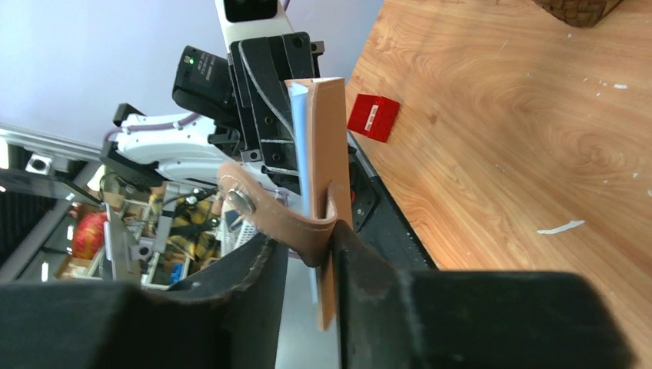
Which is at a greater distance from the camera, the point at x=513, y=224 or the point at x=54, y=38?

the point at x=54, y=38

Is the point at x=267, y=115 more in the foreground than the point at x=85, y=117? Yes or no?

yes

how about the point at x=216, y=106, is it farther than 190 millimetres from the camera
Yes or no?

yes

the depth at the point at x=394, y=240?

427 millimetres

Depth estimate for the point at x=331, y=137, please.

139 millimetres

